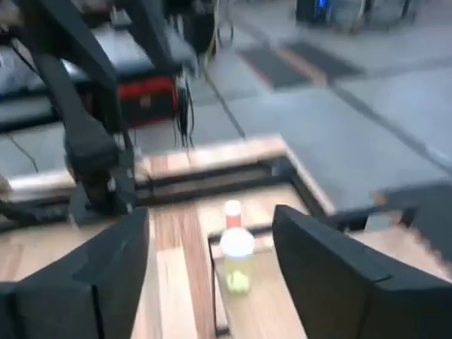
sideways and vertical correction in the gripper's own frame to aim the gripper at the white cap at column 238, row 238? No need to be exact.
Right by 4 centimeters, down by 9 centimeters
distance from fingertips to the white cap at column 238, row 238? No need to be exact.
Approx. 16 centimeters
